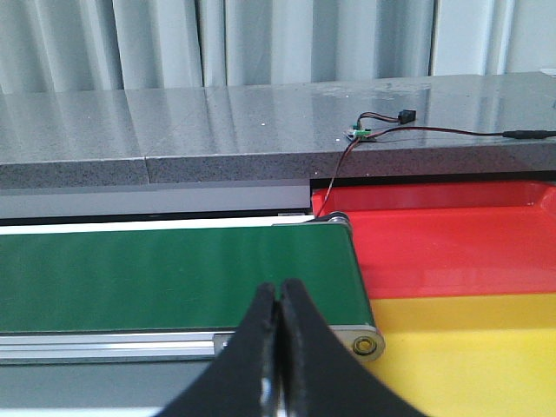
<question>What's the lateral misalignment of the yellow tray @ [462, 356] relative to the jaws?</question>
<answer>146 millimetres right</answer>
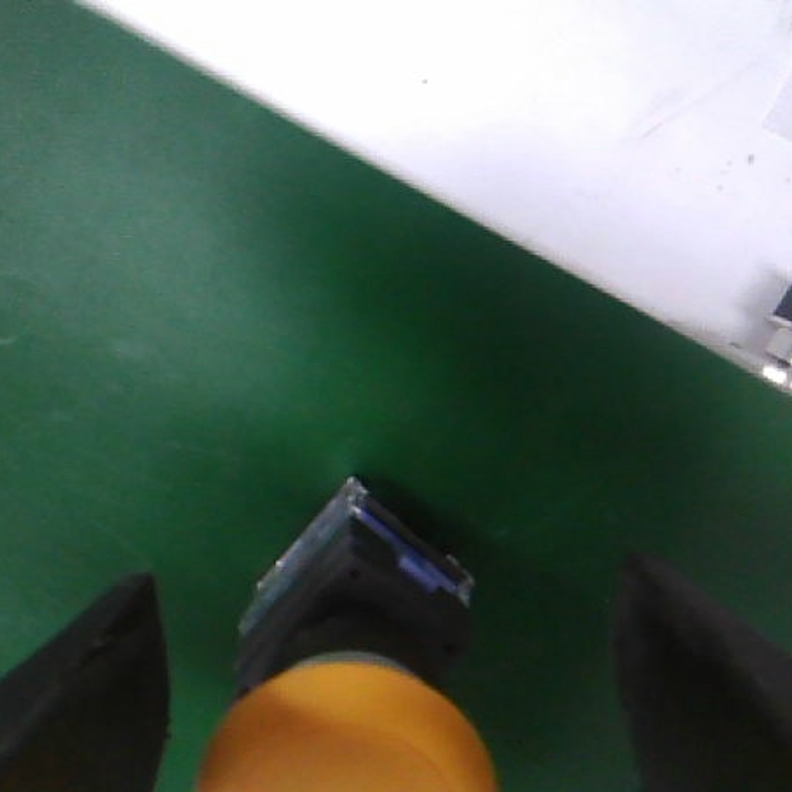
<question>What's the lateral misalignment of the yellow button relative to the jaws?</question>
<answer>8 millimetres left</answer>
